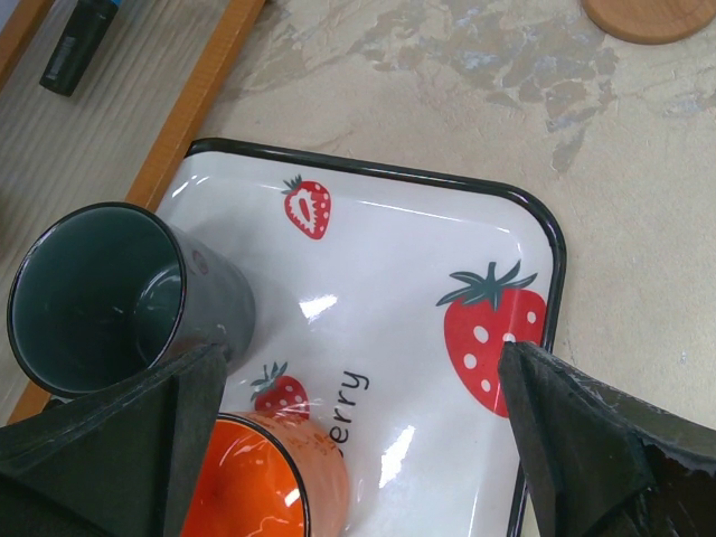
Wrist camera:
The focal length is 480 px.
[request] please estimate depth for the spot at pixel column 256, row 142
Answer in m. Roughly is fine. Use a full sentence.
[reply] The spot at pixel column 256, row 142 appears at a camera distance of 0.33m.
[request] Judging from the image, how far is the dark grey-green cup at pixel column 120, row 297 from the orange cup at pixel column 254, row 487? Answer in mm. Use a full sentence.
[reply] As the crow flies, the dark grey-green cup at pixel column 120, row 297 to the orange cup at pixel column 254, row 487 is 135mm.
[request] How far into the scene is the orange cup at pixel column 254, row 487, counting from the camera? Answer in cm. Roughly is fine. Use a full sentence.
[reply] Relative to the camera, the orange cup at pixel column 254, row 487 sits at a depth of 27cm.
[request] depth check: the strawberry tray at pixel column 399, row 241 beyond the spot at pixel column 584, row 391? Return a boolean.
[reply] True
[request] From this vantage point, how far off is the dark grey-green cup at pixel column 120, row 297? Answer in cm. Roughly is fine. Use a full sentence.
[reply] The camera is separated from the dark grey-green cup at pixel column 120, row 297 by 29cm.
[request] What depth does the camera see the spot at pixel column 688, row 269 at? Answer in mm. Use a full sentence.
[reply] From the lens, the spot at pixel column 688, row 269 is about 259mm away.
